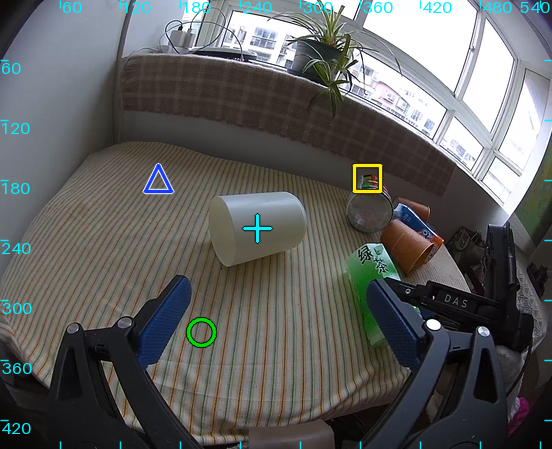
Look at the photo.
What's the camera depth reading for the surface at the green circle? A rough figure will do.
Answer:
The surface at the green circle lies at roughly 16 cm from the camera.
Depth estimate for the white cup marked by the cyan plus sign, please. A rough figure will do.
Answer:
Relative to the camera, the white cup marked by the cyan plus sign sits at a depth of 20 cm.
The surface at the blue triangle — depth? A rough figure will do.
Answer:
Measured from the camera, the surface at the blue triangle is 30 cm away.
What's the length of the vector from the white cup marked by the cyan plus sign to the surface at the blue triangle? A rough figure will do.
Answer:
The actual distance between the white cup marked by the cyan plus sign and the surface at the blue triangle is close to 21 cm.
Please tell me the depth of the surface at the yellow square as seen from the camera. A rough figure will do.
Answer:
By my estimate, the surface at the yellow square is 37 cm from the camera.
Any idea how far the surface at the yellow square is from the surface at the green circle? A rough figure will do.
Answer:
The surface at the green circle lies at a distance from the surface at the yellow square of about 36 cm.
